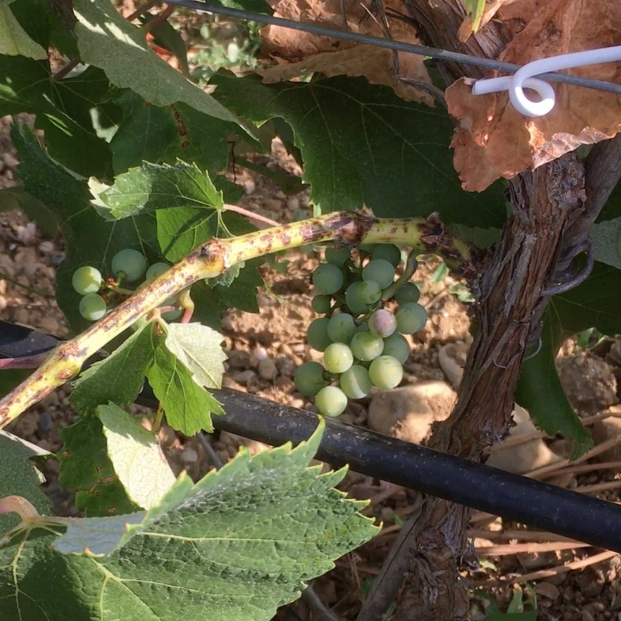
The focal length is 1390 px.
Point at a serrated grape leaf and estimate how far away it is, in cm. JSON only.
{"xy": [367, 147], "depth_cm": 64.7}
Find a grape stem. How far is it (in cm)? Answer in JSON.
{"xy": [74, 358], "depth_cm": 54.0}
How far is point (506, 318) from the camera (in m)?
0.59
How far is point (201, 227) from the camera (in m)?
0.63
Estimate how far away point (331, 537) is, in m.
0.51
